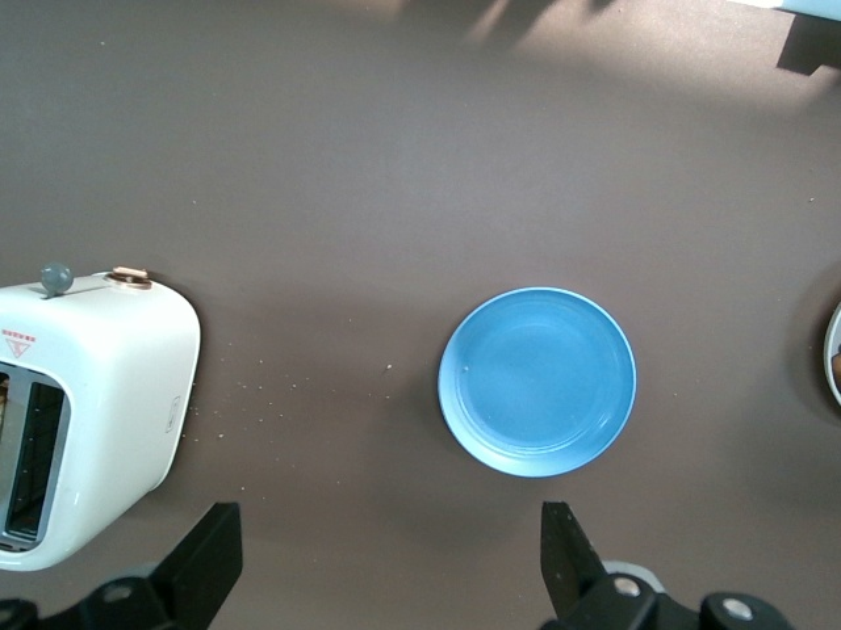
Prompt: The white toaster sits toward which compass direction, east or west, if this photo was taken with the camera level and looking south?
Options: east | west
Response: east

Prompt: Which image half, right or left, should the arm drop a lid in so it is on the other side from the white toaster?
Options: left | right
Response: right

